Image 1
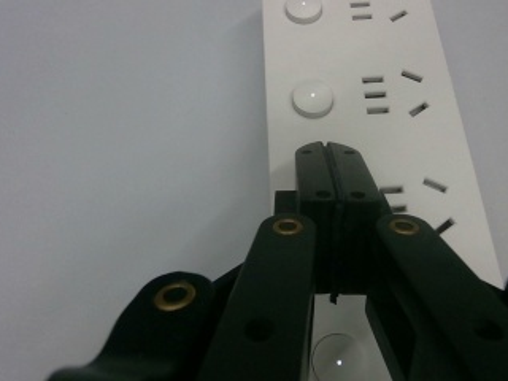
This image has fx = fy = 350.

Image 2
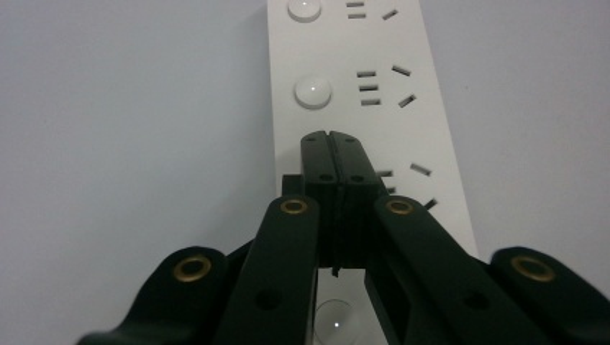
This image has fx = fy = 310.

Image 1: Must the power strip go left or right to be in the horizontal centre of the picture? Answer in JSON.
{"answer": "left"}
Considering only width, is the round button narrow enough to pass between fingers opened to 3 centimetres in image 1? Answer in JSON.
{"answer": true}
